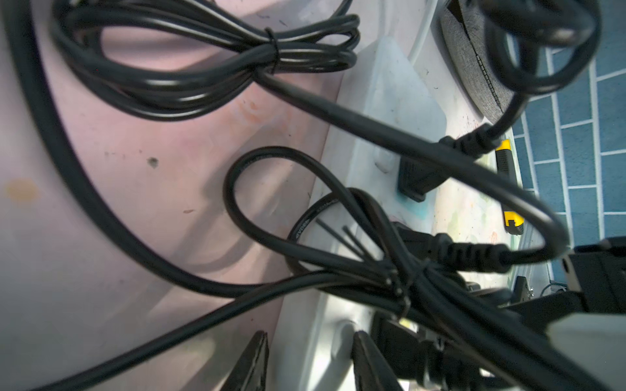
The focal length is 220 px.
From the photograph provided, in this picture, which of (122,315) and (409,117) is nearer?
(122,315)

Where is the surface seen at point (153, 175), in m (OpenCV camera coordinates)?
(-0.052, -0.011, 0.075)

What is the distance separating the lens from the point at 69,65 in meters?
0.062

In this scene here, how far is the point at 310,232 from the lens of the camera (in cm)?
10.0

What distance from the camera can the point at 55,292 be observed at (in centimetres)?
6.2

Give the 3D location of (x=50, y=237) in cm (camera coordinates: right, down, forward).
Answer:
(-7.2, 0.7, 6.1)

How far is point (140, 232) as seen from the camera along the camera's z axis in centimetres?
7.3

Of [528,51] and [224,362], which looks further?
[224,362]

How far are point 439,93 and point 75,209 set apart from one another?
0.263m

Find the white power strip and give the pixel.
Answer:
(365, 146)

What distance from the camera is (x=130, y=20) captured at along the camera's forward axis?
6.6 cm

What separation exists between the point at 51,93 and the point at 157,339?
0.075 meters

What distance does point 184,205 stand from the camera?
8.1cm

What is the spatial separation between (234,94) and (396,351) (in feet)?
0.392

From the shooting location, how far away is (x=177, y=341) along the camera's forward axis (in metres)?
0.074

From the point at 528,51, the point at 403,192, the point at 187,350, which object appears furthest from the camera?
the point at 403,192

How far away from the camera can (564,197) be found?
480 mm

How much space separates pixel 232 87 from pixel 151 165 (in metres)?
0.040
